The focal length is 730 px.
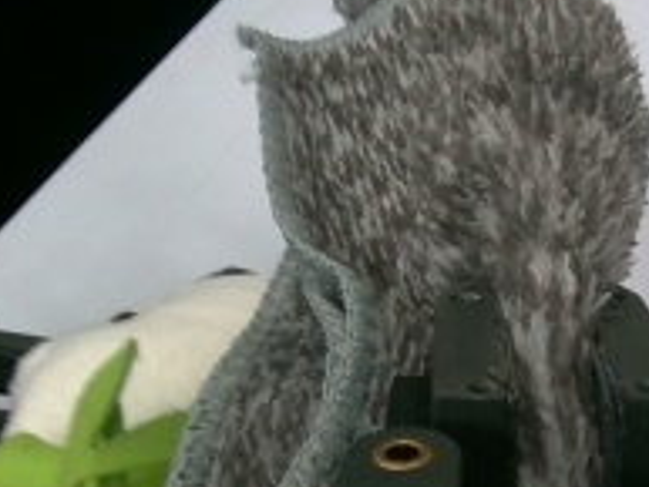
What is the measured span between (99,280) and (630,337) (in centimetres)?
39.5

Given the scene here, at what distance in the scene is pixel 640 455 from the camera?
7.2 cm

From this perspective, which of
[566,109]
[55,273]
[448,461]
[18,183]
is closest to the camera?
[448,461]

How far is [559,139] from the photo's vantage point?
117mm

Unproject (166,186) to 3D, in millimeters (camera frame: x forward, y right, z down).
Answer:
(465, -90, -33)

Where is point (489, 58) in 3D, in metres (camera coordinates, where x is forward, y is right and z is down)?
(0.132, 0.030, -0.034)

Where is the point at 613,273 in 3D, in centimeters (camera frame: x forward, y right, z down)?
(10.1, 4.2, 0.4)

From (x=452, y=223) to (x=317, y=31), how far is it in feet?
1.27

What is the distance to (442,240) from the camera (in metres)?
0.12

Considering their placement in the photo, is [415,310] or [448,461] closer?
[448,461]

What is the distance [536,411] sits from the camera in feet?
0.27

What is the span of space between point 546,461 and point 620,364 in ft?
0.05

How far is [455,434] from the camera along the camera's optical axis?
0.248 ft

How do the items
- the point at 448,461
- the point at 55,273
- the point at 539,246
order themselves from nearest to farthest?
the point at 448,461 < the point at 539,246 < the point at 55,273

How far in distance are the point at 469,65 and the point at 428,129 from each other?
1.5 cm

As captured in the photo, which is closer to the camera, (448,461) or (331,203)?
(448,461)

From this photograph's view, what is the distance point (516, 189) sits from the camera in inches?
4.44

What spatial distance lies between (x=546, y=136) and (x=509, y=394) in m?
0.06

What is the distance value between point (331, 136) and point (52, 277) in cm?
37.2

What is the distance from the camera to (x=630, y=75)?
13.0 centimetres

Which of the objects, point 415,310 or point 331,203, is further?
point 331,203

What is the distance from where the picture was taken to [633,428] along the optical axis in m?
0.07

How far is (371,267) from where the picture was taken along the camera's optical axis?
123mm
